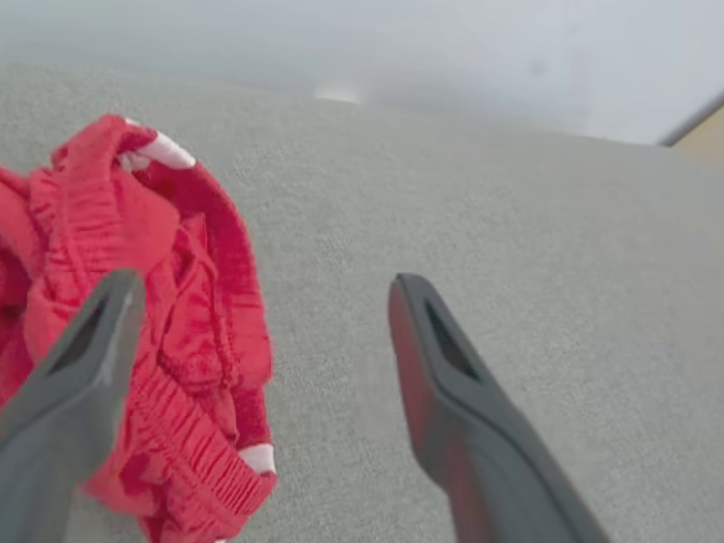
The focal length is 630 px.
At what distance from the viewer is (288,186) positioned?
317 millimetres

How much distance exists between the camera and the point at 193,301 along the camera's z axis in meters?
0.156

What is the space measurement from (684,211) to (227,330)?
1.503ft

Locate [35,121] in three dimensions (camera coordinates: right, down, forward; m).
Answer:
(-0.154, -0.071, 0.271)

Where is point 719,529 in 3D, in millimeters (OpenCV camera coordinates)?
(172, 127, 333)

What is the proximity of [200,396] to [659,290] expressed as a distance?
0.354 metres

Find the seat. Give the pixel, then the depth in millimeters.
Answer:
[607,315], 383 millimeters

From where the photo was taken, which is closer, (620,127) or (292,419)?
(292,419)

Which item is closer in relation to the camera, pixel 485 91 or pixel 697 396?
pixel 697 396

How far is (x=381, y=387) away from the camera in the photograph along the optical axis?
0.276 m

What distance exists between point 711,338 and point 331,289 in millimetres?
268

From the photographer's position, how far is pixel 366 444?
257 millimetres

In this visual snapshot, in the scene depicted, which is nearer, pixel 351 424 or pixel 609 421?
pixel 351 424

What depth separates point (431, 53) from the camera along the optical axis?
741 millimetres

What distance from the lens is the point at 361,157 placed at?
36.2 centimetres

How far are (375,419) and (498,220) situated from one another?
0.553 ft

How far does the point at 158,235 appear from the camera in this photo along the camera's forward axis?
155 millimetres

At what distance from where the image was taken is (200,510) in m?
0.151
